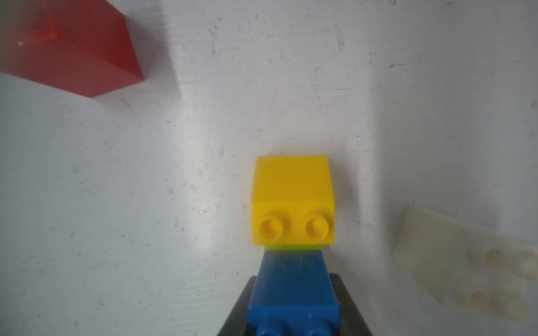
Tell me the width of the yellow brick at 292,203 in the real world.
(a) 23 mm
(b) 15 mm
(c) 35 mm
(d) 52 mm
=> c
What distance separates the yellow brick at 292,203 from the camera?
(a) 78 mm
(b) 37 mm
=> a
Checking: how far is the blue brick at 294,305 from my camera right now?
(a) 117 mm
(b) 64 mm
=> b
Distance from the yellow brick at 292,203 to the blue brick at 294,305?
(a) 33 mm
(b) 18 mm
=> a
